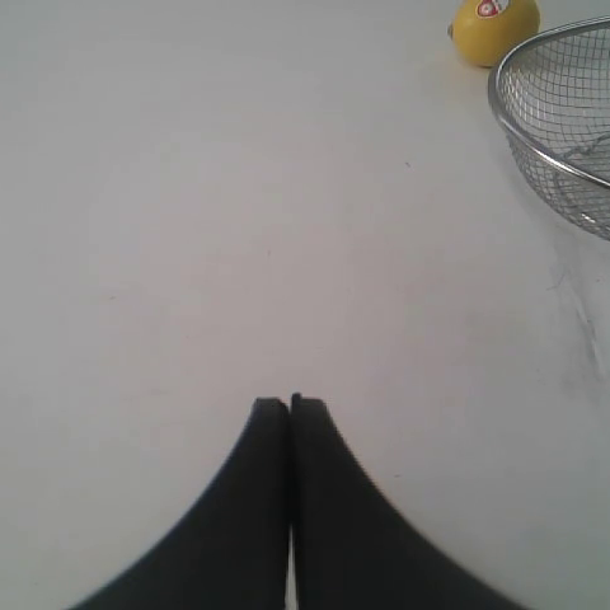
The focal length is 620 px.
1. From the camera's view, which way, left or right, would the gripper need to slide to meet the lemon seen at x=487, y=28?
right
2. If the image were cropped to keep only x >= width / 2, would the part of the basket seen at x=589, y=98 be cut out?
no
